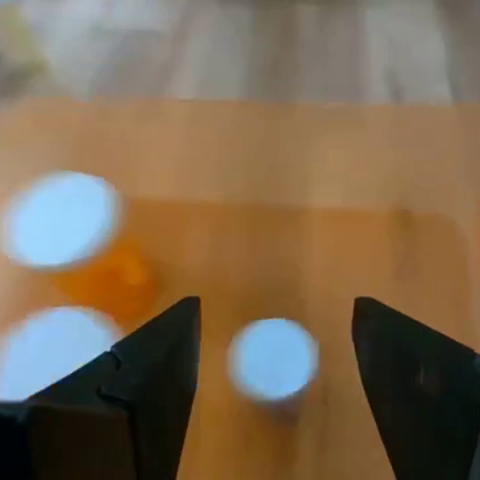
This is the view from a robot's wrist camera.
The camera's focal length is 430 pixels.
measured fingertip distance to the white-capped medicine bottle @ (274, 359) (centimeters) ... 3
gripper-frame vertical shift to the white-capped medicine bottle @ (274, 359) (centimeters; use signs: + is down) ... 3
